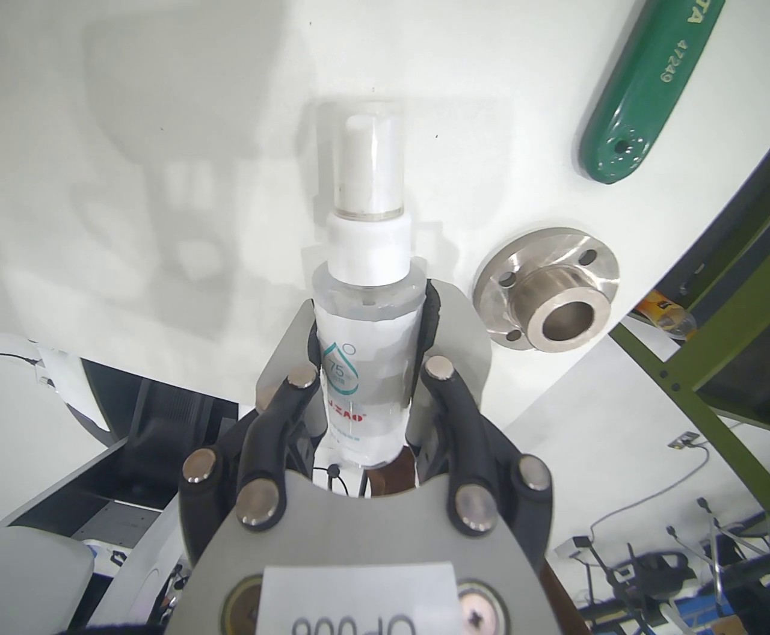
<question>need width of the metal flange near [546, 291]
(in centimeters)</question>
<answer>6 cm</answer>
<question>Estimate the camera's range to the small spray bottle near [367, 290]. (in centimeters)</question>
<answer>9 cm</answer>
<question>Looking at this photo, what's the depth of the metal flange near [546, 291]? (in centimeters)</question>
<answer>10 cm</answer>
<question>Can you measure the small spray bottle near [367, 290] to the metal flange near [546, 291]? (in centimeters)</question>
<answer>6 cm</answer>
